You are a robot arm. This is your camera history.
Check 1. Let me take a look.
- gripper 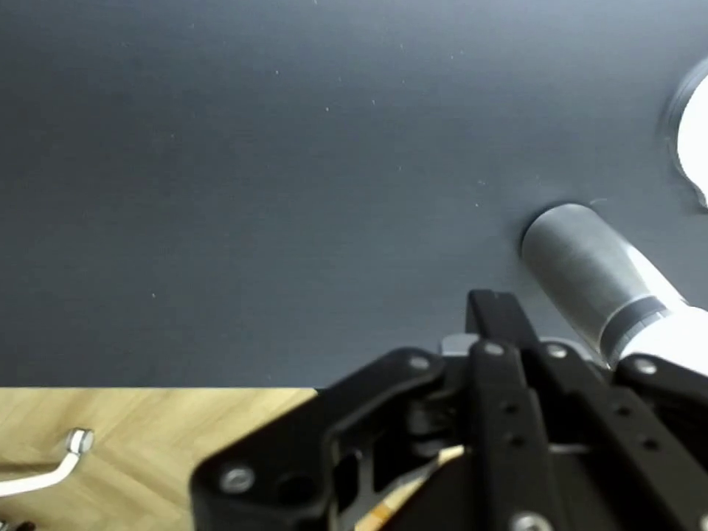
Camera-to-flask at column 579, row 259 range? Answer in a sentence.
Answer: Looking through the camera, the flask at column 579, row 259 is about 473mm away.
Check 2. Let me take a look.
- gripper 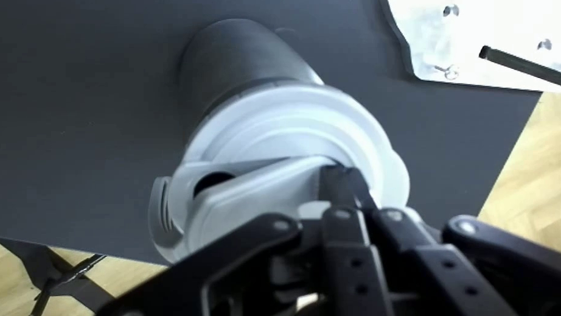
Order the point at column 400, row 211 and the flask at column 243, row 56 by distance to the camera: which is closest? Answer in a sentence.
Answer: In the comparison between the point at column 400, row 211 and the flask at column 243, row 56, the closer to the camera is the point at column 400, row 211.
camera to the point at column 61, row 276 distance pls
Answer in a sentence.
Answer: The range from the camera to the point at column 61, row 276 is 1167mm.
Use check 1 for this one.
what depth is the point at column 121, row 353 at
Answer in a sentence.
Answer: The distance from the camera to the point at column 121, row 353 is 637mm.
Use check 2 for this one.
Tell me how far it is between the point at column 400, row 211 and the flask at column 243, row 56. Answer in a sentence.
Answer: The distance of the point at column 400, row 211 from the flask at column 243, row 56 is about 137mm.
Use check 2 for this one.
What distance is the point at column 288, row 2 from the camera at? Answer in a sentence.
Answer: From the lens, the point at column 288, row 2 is about 369mm away.
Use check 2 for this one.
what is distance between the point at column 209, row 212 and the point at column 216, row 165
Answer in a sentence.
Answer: The point at column 209, row 212 and the point at column 216, row 165 sit about 18mm from each other.
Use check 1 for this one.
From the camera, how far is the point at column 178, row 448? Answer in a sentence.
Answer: The image puts the point at column 178, row 448 at a depth of 1691mm.
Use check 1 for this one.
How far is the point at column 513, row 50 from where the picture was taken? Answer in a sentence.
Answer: Looking through the camera, the point at column 513, row 50 is about 497mm away.
